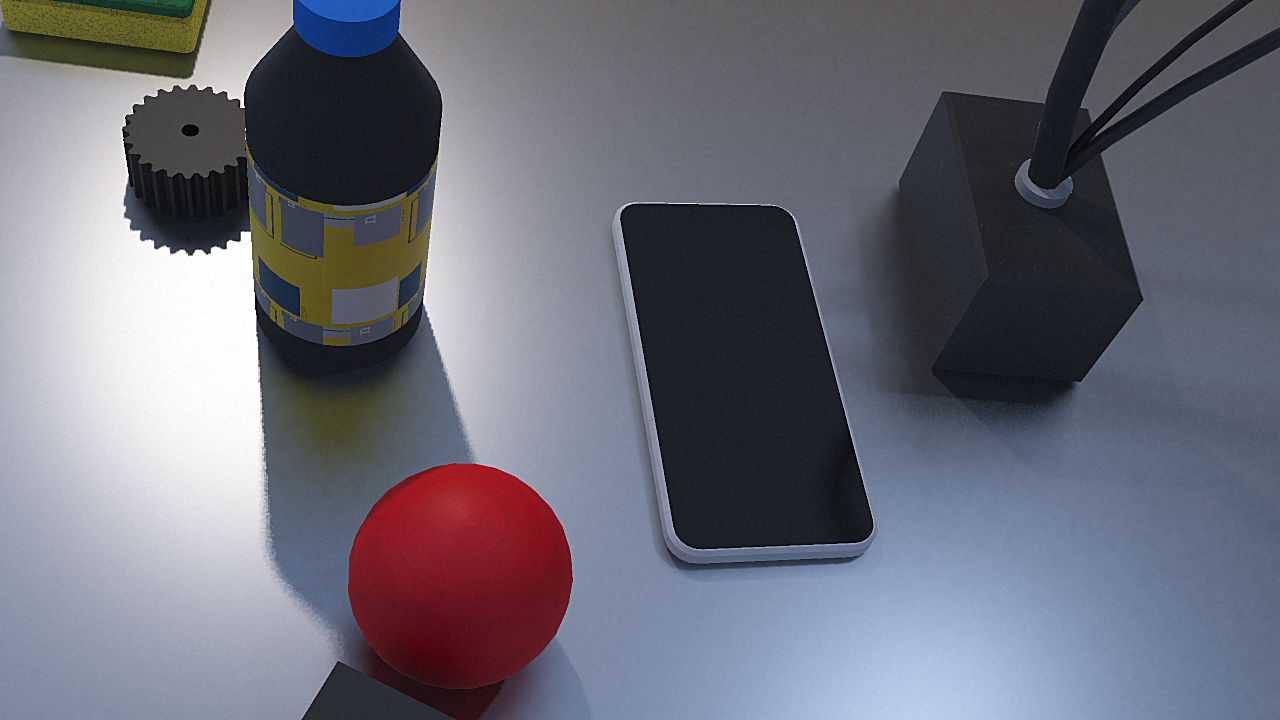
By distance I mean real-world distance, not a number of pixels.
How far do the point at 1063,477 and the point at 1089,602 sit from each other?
51 mm

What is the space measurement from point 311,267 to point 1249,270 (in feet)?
1.318

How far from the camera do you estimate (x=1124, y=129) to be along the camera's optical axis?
1.671 feet

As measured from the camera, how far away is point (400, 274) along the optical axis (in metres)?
0.472

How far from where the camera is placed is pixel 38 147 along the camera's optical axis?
0.534 m

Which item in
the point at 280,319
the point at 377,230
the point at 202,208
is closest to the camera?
the point at 377,230

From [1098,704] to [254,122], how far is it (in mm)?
332

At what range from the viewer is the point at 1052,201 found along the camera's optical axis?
529 mm

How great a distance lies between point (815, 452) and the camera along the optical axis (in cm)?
50.8

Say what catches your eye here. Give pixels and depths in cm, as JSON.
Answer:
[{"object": "bottle", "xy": [341, 184], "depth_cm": 42.3}, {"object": "phone", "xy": [739, 386], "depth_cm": 51.9}]

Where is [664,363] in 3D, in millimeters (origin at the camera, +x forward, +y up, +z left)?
(519, -1, -9)

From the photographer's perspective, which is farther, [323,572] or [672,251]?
[672,251]

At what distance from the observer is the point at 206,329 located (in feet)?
1.643

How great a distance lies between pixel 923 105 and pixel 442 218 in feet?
0.754

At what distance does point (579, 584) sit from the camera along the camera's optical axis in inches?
18.51

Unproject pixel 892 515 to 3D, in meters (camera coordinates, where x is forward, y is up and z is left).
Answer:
(0.509, -0.055, -0.090)

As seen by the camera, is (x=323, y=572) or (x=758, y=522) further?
(x=758, y=522)

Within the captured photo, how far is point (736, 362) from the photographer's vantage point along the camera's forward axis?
52.5 cm
